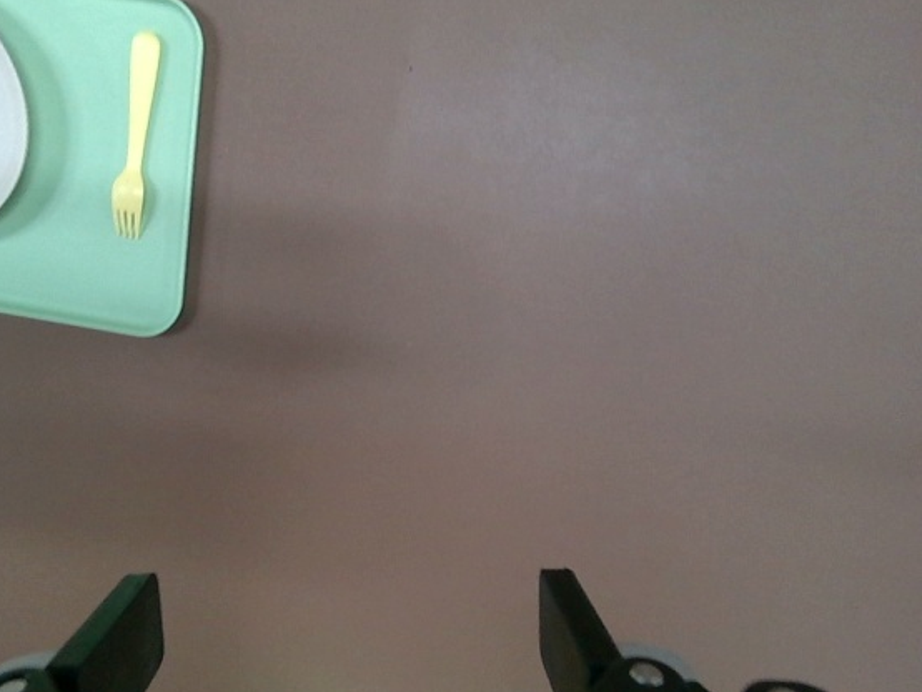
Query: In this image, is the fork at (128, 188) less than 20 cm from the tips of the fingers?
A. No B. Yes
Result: A
